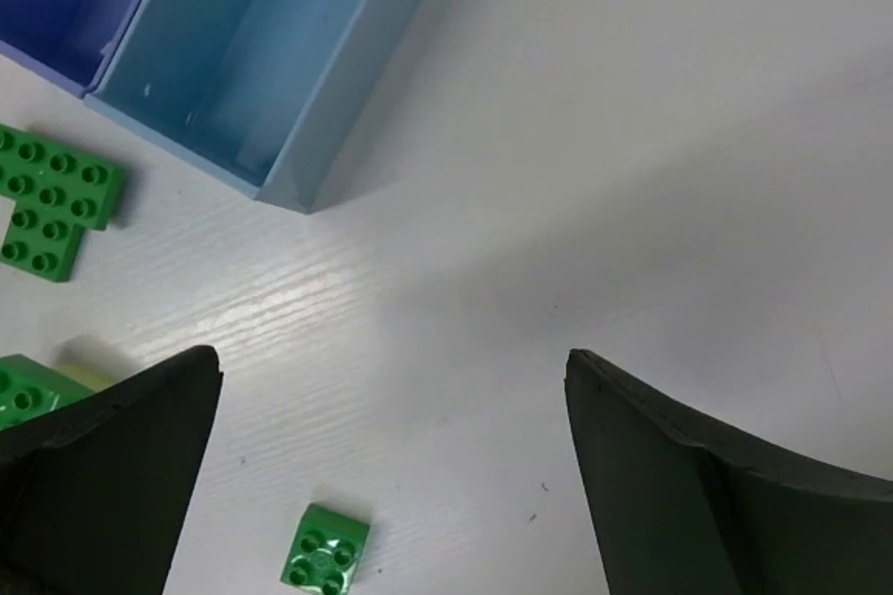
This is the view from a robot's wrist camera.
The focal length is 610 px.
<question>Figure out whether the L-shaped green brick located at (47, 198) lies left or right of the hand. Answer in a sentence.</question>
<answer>Horizontally, the L-shaped green brick located at (47, 198) is offset from the gripper to the left.</answer>
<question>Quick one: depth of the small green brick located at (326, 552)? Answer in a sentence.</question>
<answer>From where the picture was taken, the small green brick located at (326, 552) is about 275 mm away.</answer>
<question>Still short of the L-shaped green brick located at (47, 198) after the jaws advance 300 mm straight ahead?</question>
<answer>no</answer>
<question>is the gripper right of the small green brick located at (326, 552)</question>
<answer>yes</answer>
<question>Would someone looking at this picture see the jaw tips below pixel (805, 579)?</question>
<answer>No.</answer>
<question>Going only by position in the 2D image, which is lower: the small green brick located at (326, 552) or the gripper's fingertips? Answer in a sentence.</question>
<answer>In the 2D image, the small green brick located at (326, 552) appears lower than the gripper's fingertips.</answer>
